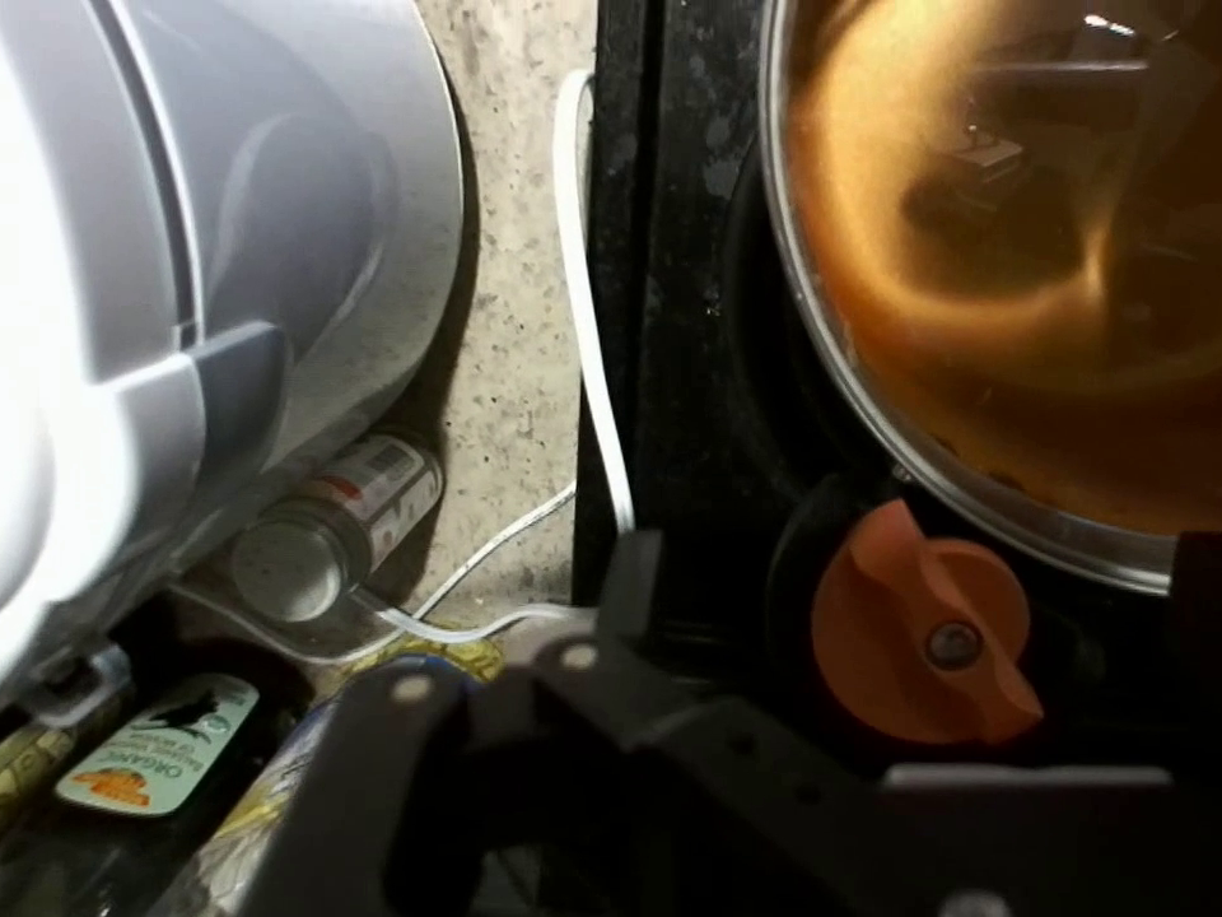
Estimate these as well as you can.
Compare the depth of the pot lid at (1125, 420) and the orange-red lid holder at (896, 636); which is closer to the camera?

the orange-red lid holder

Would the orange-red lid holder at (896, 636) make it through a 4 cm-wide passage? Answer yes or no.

no

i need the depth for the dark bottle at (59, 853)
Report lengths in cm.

about 36.8 cm

